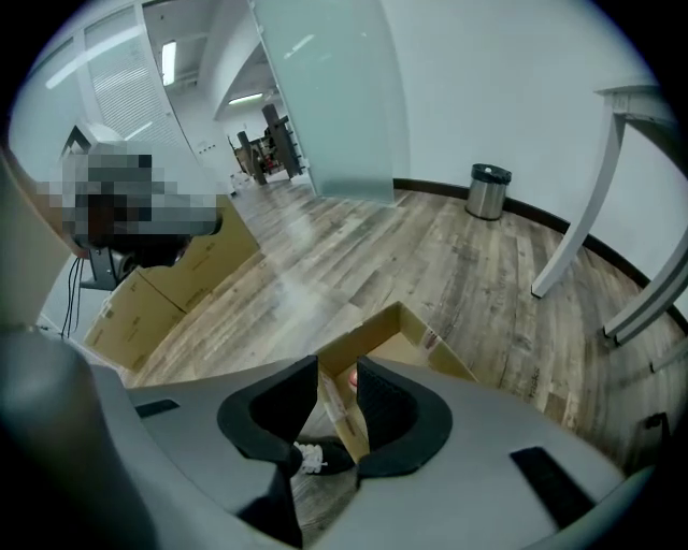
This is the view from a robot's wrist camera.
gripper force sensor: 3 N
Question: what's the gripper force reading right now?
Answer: 3 N

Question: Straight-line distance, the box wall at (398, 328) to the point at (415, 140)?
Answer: I'd say 128.2 cm.

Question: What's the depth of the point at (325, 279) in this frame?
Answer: Its depth is about 75.5 cm.

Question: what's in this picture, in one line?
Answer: A wrist or gripper camera view of an indoor room, with dark jaws in front of an open cardboard box on a wood-look floor.

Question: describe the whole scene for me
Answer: A gripper with dark jaws is held over an open cardboard box on a wood-look floor, with a small reddish item partly visible in the box. More cardboard is on the left near a person whose face is pixelated. Behind are white walls, a frosted glass panel, a metal trash bin and white furniture legs on the right.

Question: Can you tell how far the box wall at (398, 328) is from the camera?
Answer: 48.8 cm or so.

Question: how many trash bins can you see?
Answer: There is one trash bin.

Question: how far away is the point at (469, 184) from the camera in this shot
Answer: It's 89.0 cm away.

